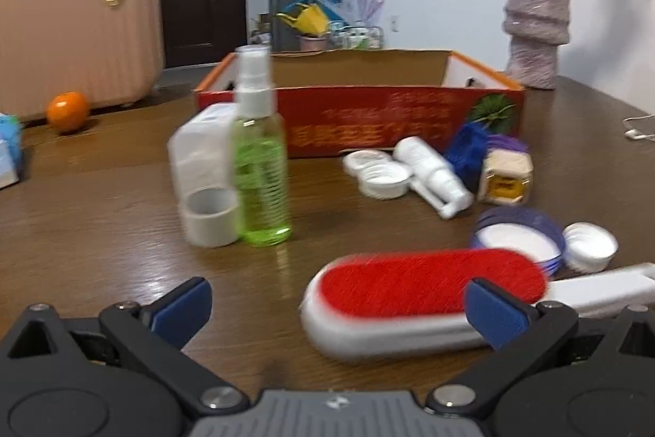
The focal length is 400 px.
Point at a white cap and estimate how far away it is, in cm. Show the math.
Position in the image: (254, 89)
Endpoints: (250, 45), (257, 118)
Apparent size = sqrt((257 - 250)^2 + (118 - 45)^2) = 73 px
True size: about 4.3 cm
Depth = focal length * true size / apparent size = 400 * 4.3 / 73 = 23.6 cm
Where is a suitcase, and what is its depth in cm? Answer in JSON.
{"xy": [78, 26], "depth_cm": 46.7}
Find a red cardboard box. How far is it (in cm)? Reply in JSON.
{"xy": [340, 99], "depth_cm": 36.2}
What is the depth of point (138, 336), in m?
0.074
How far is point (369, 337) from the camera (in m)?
0.164
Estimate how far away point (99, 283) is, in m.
0.222
